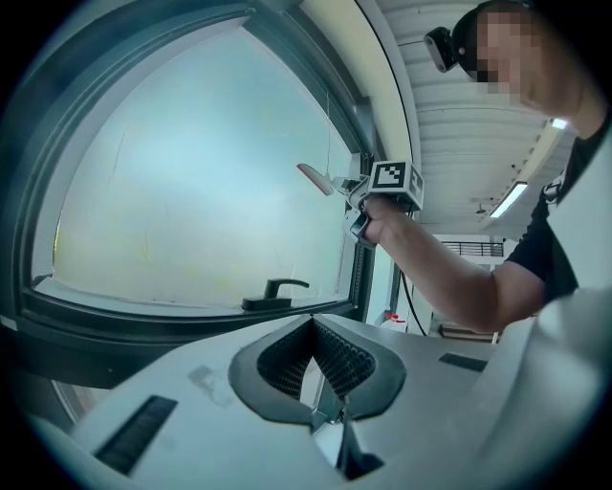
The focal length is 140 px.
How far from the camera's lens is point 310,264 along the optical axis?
43.9 centimetres

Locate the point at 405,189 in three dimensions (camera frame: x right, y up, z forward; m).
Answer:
(0.143, 0.080, 0.180)

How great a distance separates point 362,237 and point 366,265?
1.265 feet

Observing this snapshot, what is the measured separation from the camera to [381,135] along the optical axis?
3.838 feet

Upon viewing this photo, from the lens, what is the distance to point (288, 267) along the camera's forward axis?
367 millimetres

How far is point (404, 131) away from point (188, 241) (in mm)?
1773

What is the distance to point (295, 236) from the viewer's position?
15.15 inches

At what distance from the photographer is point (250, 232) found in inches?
11.09

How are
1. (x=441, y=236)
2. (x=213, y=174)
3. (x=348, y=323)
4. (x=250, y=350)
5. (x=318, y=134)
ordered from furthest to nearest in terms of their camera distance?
(x=441, y=236) → (x=318, y=134) → (x=213, y=174) → (x=348, y=323) → (x=250, y=350)

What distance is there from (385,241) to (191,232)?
0.31m

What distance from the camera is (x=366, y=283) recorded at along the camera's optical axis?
586 millimetres

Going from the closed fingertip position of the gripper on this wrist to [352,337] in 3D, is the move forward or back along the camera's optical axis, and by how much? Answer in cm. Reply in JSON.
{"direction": "back", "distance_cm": 3.8}

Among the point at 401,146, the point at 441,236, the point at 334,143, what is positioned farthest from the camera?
the point at 441,236

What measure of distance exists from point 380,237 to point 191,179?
0.33m

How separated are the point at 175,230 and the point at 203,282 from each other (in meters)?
0.10

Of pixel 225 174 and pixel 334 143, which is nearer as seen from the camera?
pixel 225 174

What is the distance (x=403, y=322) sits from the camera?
104.5 centimetres

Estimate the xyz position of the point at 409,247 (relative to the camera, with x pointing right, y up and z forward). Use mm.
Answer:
(147, -5, 185)

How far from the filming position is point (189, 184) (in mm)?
188

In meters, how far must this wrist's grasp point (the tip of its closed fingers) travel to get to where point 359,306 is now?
0.55

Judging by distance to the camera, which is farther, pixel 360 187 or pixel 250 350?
pixel 360 187

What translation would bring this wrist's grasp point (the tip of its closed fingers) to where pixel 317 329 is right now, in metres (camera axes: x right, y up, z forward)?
(-0.001, -0.008, -0.015)

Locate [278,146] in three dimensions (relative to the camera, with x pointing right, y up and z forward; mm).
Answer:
(-75, 250, 328)

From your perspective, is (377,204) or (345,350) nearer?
(345,350)

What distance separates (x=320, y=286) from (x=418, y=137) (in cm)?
179.2

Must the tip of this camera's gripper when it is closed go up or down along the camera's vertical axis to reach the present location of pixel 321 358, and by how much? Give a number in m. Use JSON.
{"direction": "down", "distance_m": 0.031}

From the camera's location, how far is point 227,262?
0.24m
